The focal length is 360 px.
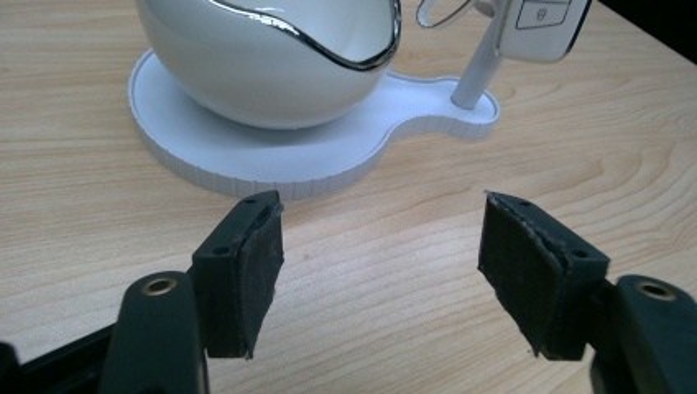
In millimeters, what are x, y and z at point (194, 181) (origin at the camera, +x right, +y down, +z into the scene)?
(-83, -9, 193)

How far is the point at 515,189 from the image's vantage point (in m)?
0.246

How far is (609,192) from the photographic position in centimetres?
26.5

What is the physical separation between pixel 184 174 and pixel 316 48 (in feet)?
0.325

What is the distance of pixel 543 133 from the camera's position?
29.6cm

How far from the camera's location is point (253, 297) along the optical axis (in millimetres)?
77

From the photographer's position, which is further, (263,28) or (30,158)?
(30,158)

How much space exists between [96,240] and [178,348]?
14.6cm

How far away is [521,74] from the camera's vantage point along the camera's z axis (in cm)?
35.2

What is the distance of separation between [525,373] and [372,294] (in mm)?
81

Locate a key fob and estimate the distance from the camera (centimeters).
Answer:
[538, 25], 19.3 centimeters

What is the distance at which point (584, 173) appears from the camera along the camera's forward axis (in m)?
0.274

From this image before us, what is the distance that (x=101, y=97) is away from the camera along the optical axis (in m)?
0.219

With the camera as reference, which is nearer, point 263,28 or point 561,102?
point 263,28

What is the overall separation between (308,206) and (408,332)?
85 mm

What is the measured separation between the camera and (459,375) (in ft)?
0.528

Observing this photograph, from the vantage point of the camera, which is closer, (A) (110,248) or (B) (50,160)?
(A) (110,248)

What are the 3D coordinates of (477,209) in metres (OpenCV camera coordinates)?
(0.082, 0.008, 0.227)
